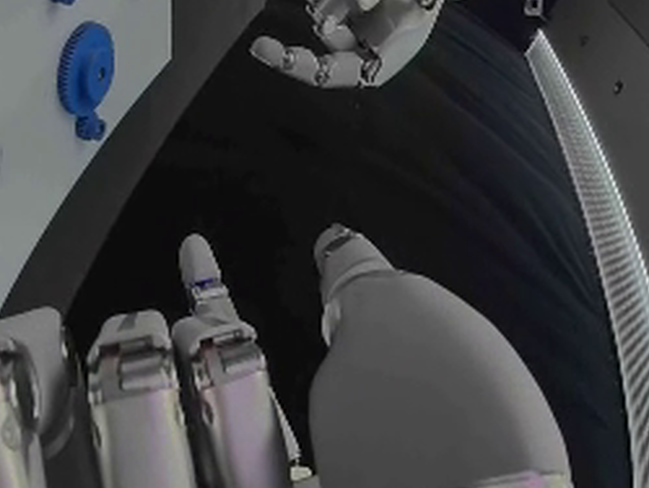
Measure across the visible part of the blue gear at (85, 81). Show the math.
True span ~ 5.8 cm
Edges: (85, 24), (85, 115)
Span in the image = 115 - 24 = 91 px
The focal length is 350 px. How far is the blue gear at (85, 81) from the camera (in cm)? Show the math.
Distance from the camera = focal length * true span / span in the image = 350 * 5.8 / 91 = 22.3 cm
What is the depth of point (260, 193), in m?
0.885
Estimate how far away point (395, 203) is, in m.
1.058
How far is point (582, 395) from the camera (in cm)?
103.3
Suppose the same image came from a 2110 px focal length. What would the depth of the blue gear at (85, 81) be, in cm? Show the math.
Distance from the camera = focal length * true span / span in the image = 2110 * 5.8 / 91 = 134.5 cm
